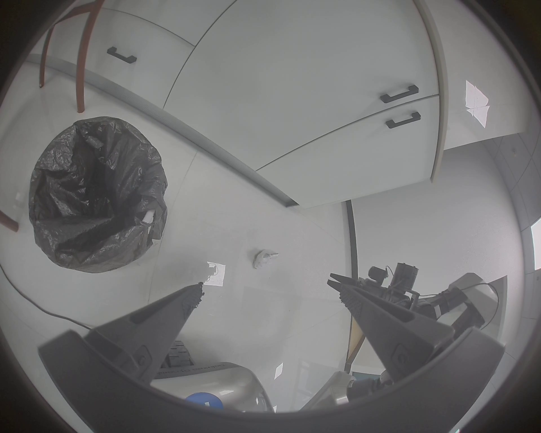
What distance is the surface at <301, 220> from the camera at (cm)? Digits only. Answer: 101.6
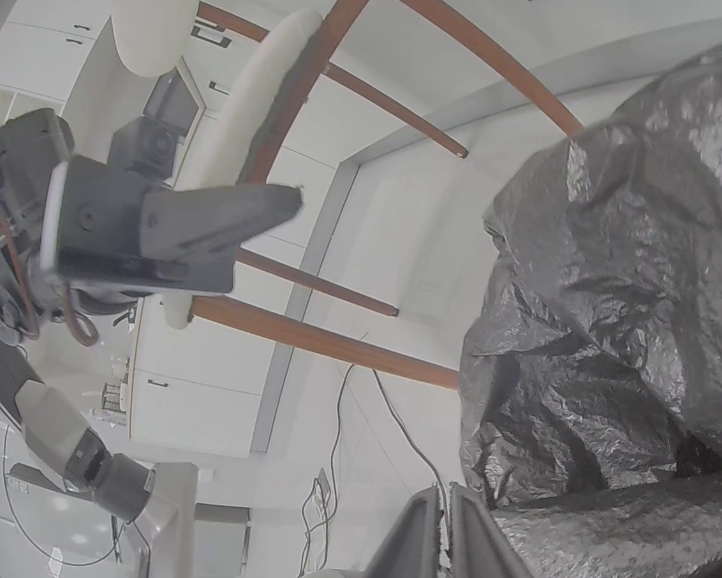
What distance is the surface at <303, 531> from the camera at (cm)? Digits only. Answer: 95.4
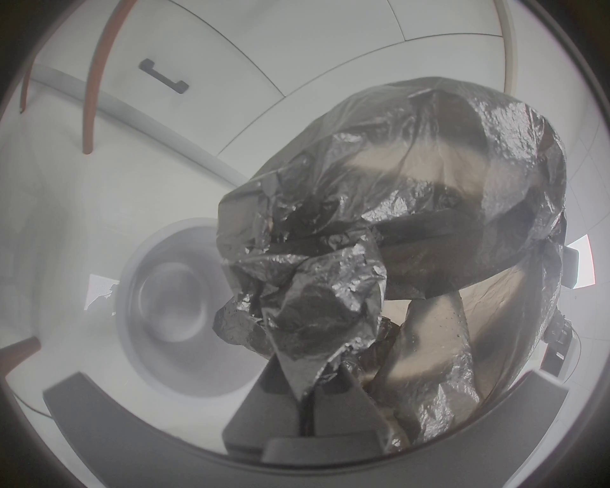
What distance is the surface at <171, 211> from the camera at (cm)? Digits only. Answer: 32.9
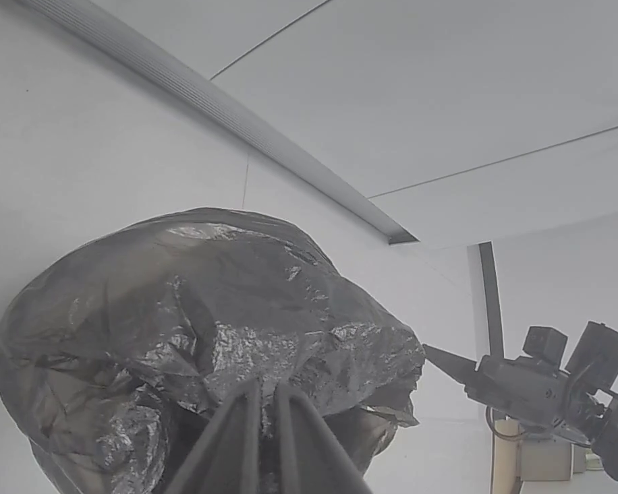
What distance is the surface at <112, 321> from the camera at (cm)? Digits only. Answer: 13.5
